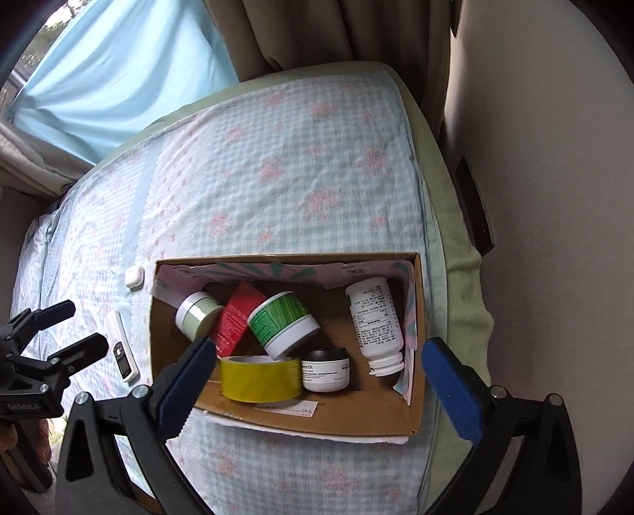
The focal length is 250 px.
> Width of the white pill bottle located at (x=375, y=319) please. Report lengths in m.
0.046 metres
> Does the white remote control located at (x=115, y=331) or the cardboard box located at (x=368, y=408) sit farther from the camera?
The white remote control
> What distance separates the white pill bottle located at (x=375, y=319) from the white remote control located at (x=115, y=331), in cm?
51.1 centimetres
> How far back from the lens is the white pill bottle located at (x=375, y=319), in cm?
24.4 centimetres
